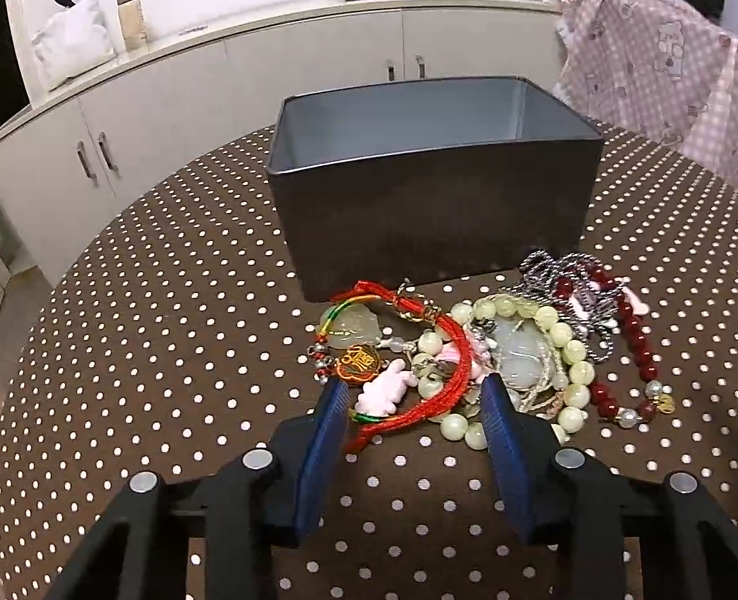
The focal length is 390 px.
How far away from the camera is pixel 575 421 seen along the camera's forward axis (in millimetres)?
119

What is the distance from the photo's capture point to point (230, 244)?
21.8 centimetres

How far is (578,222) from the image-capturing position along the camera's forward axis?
166 mm

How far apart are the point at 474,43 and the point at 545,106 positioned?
2.398 ft

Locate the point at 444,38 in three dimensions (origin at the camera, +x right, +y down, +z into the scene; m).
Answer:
(0.149, -0.567, 0.714)

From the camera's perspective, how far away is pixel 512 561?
98mm

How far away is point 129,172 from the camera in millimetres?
779

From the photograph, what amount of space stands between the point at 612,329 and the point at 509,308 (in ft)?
0.172

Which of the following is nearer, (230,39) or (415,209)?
(415,209)

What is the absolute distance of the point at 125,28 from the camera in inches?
29.99

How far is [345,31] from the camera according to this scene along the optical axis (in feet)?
2.214

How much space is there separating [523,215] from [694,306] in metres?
0.107

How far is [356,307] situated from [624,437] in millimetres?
124

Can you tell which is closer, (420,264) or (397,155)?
(397,155)

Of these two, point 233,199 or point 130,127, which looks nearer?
point 233,199

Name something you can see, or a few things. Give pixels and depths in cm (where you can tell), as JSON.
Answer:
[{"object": "red cord bracelet", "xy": [444, 396]}, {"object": "pink checked cloth", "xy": [699, 103], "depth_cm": 46.1}, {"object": "silver chain", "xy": [565, 269]}, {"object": "brown dotted tablecloth", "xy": [157, 339], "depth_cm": 17.5}, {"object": "open dark grey box", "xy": [431, 212], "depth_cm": 15.1}]

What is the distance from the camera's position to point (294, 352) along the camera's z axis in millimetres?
164

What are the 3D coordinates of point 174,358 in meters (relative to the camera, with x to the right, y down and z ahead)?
(-0.091, 0.027, 0.167)
